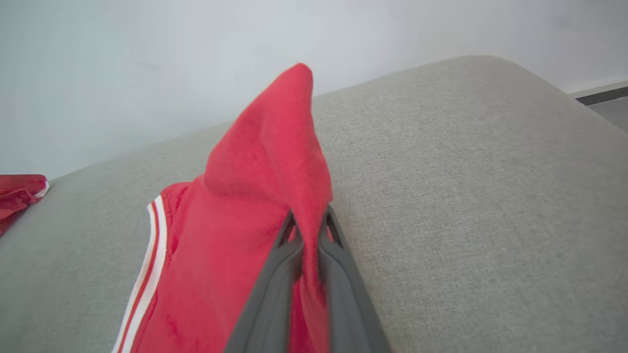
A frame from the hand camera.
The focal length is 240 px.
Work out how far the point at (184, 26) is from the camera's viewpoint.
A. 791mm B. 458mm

B

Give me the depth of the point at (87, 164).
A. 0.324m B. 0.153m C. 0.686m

C

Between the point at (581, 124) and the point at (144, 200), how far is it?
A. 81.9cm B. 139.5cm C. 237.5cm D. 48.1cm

D

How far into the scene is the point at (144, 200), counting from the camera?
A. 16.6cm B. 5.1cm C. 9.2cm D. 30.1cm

D

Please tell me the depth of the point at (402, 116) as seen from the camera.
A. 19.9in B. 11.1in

B

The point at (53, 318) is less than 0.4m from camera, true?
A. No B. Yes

B

